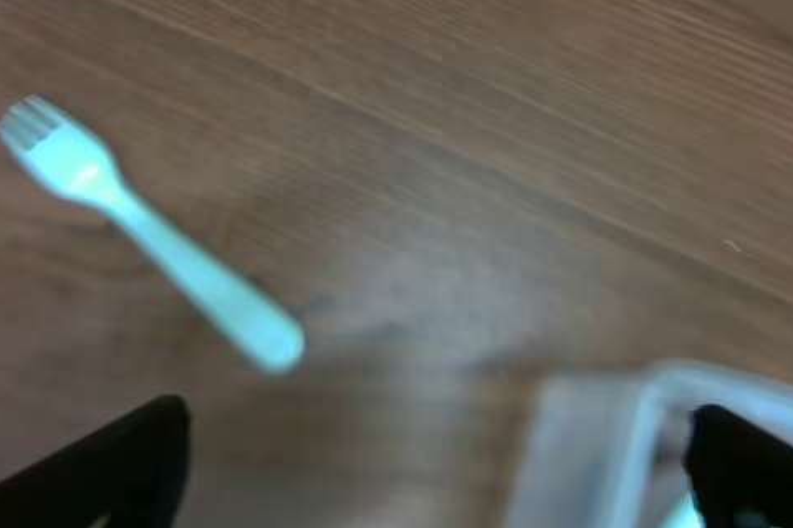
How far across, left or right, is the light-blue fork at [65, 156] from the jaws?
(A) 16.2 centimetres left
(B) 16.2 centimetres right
A
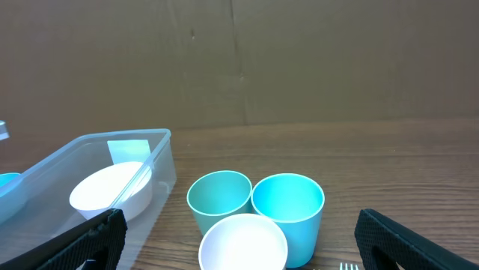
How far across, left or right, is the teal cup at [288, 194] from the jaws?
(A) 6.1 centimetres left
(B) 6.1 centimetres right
B
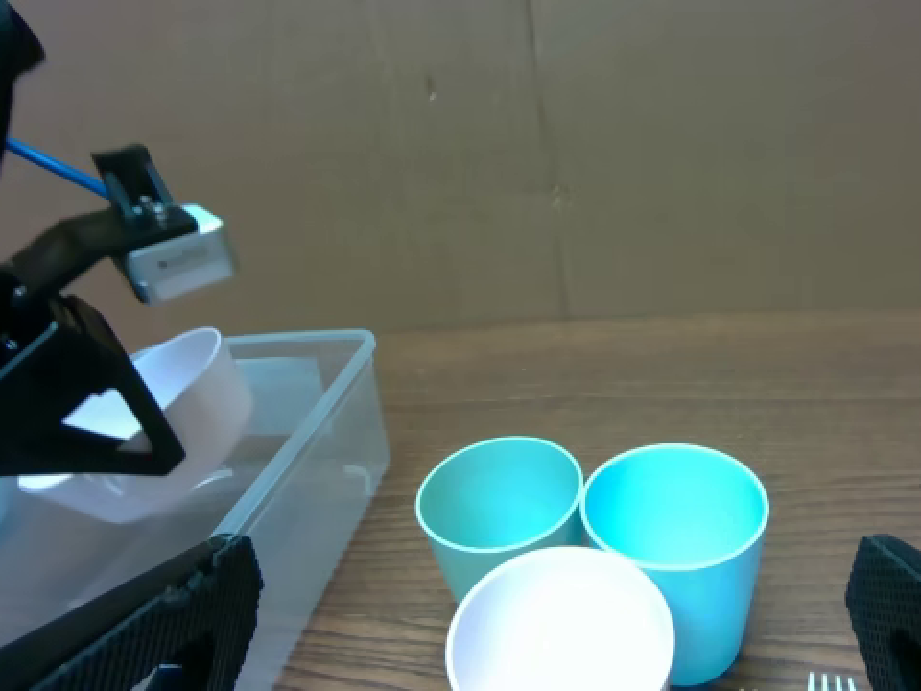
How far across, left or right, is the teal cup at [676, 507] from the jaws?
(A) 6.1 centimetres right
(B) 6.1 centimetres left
A
